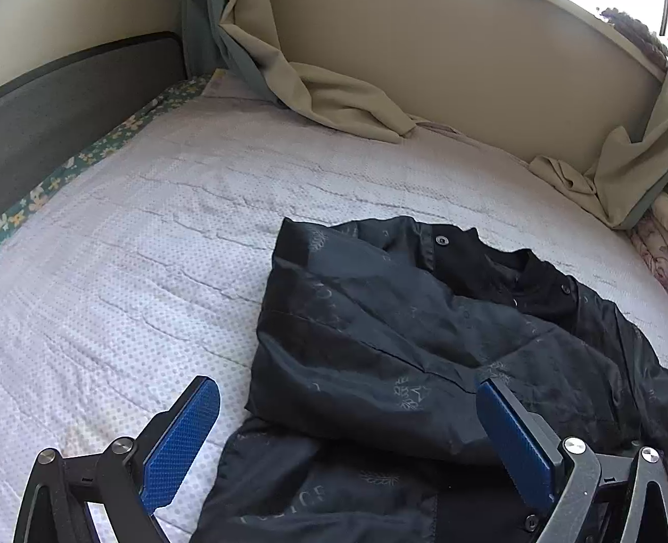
From where the picture was taken, the point at column 502, row 296 is about thirty-one centimetres away.
From where the picture was taken, the beige curtain at column 334, row 93 is about sixty-five centimetres away.
From where the picture was taken, the point at column 544, row 305 is about thirty-two centimetres away.
From where the picture was taken, the black snap-button jacket at column 405, row 352 is about twenty-one centimetres away.
From where the picture was taken, the white dotted bedspread at column 116, row 271 is about twenty-nine centimetres away.
From where the picture was taken, the point at column 259, row 528 is about thirteen centimetres away.
From where the picture was taken, the point at column 301, row 315 is about twenty-two centimetres away.
